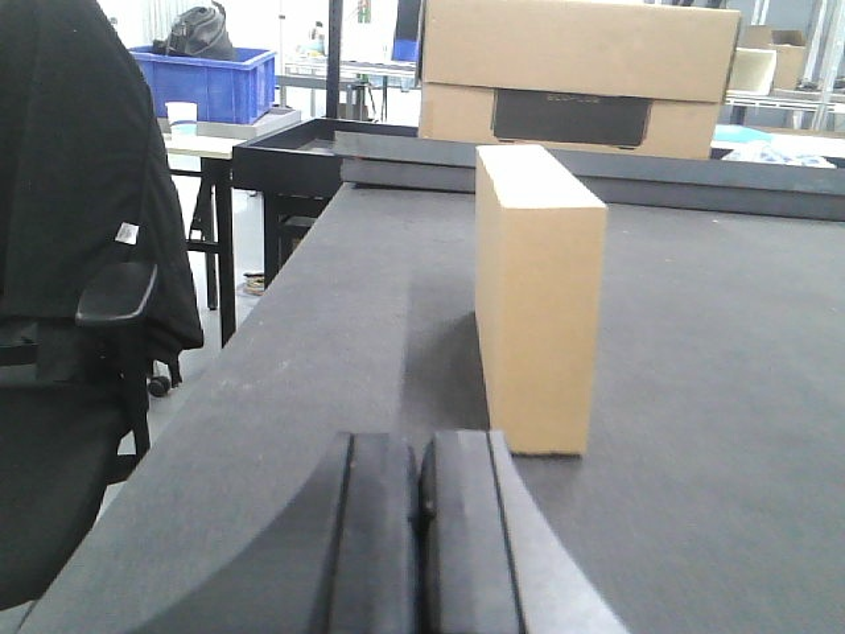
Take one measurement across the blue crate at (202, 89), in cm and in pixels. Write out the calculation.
Real size ~ 14.7 cm
Endpoints: (202, 119), (203, 58)
Size in the image = sqrt((203 - 202)**2 + (119 - 58)**2) = 61 px
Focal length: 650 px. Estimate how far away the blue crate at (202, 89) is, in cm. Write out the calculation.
Depth = focal length * real size / size in the image = 650 * 14.7 / 61 = 156.6 cm
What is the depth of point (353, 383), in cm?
45.5
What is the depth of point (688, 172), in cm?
101.6
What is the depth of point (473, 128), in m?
1.038
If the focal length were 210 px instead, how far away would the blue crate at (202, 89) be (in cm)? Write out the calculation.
Depth = focal length * real size / size in the image = 210 * 14.7 / 61 = 50.6 cm
